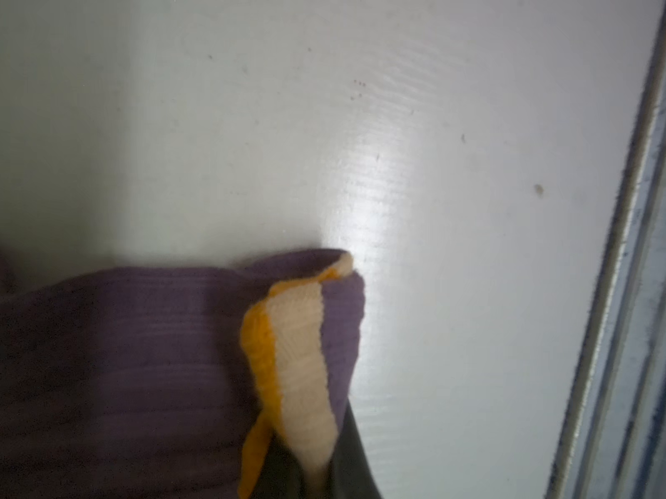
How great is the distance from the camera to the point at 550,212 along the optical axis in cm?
12.9

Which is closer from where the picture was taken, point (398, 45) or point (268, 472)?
point (268, 472)

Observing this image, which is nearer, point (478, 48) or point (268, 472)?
point (268, 472)

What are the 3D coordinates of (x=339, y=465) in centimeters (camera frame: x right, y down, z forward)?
(0.1, 4.6, 6.3)

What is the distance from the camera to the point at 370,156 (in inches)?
3.88

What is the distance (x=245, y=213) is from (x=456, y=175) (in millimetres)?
81

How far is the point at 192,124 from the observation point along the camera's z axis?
0.080m

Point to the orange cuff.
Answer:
(297,367)

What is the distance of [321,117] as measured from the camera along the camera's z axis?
0.092 metres

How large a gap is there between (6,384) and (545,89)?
0.672 ft

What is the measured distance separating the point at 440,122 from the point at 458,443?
13.0 centimetres

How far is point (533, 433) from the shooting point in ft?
0.478

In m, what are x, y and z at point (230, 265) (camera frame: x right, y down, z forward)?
(-0.034, 0.005, 0.089)

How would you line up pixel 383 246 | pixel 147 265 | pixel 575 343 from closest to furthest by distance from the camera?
pixel 147 265, pixel 383 246, pixel 575 343

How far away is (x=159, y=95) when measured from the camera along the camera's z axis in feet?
0.251

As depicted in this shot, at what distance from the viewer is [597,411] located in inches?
6.11

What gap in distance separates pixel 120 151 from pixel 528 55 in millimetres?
149

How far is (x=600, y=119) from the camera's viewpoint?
0.131m
